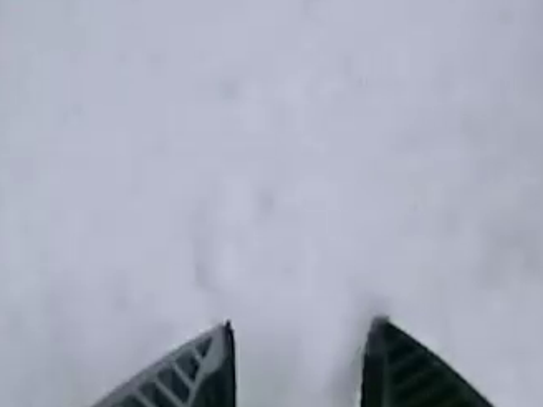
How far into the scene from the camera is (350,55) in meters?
0.188

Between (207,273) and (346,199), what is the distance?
3.7 centimetres

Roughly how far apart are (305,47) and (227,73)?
22 mm

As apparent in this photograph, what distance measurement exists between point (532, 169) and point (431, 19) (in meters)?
0.046

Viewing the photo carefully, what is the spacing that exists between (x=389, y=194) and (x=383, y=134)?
0.050ft

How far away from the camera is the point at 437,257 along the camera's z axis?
0.163 m

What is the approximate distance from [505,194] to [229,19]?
0.088 m

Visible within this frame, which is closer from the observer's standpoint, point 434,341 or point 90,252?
point 434,341

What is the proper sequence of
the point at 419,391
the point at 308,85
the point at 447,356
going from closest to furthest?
the point at 419,391
the point at 447,356
the point at 308,85

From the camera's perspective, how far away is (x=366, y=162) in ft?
0.578

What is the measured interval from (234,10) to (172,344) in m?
0.091

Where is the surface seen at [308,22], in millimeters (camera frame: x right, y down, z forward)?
(10, -47, 195)

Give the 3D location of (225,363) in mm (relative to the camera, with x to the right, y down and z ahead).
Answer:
(-8, 26, 124)

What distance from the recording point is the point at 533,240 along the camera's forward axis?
158 millimetres

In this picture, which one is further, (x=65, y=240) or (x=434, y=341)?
(x=65, y=240)

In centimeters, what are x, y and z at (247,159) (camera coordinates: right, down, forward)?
(-0.6, -1.1, 18.7)

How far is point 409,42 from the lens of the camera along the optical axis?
18.4cm

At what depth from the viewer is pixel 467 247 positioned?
0.532 ft

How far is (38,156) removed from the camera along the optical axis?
0.207 metres

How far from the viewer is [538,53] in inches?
6.79

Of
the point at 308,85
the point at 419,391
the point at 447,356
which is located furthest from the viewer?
the point at 308,85

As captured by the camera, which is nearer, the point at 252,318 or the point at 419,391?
the point at 419,391

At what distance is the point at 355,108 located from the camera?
0.598 feet
